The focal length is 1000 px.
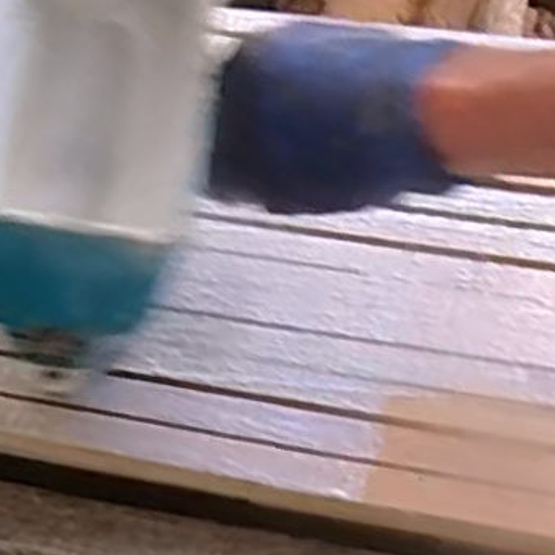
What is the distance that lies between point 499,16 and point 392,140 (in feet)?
1.152

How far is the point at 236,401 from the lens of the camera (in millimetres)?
490

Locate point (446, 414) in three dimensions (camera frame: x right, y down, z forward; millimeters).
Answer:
(82, 66, 476)

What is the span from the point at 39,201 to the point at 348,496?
0.196 m

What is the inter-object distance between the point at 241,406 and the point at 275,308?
5.6 centimetres

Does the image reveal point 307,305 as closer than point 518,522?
No

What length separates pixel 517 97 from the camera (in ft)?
1.172

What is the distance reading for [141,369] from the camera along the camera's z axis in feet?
1.650

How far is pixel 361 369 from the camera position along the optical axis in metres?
0.493

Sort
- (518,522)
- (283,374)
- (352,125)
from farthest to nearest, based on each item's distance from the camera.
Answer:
(283,374) > (518,522) > (352,125)

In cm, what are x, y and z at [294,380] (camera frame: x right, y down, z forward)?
(0.9, 5.1, 49.3)

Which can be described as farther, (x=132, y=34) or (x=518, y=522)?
(x=132, y=34)

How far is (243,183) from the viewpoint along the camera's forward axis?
438 mm

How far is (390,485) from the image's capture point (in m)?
0.461

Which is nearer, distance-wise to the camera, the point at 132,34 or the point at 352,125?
the point at 352,125

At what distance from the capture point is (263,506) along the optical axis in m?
0.489

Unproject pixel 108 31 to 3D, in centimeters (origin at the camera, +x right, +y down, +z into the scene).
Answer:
(-8.2, -11.9, 50.0)

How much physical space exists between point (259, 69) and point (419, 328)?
16.2cm

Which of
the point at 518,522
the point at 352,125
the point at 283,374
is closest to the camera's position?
the point at 352,125

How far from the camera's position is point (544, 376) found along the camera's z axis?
18.95 inches

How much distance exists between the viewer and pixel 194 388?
0.495 meters

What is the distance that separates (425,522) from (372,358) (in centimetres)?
8.5

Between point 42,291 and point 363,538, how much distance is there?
196 millimetres
